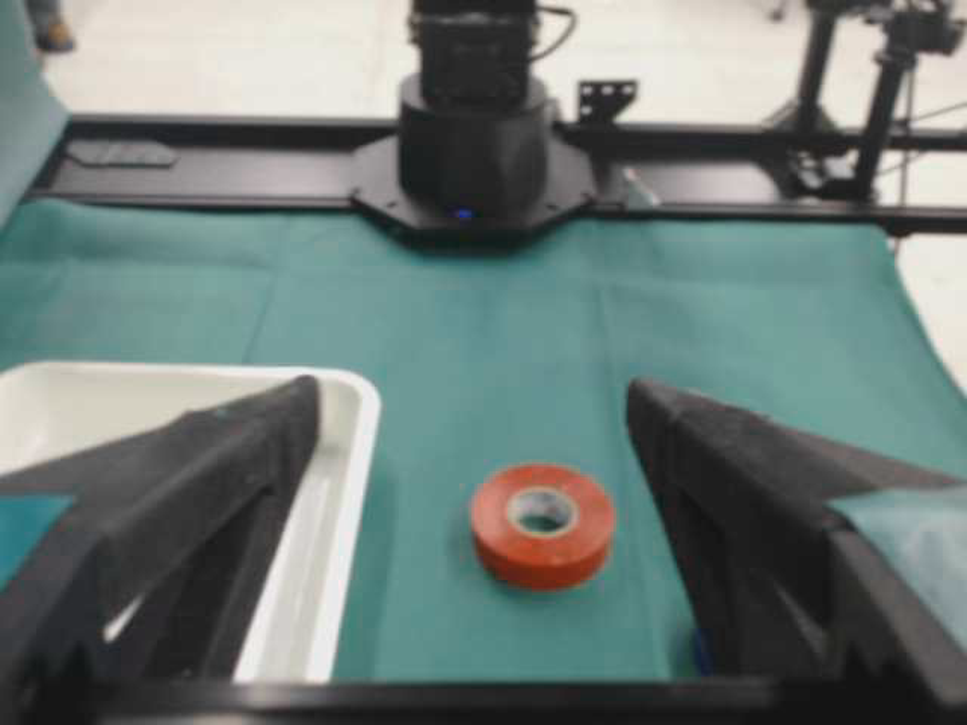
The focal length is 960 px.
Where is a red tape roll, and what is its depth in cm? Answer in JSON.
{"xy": [541, 520], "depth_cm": 52.3}
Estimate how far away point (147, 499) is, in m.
0.103
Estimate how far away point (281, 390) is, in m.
0.151
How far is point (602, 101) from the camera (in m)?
0.946
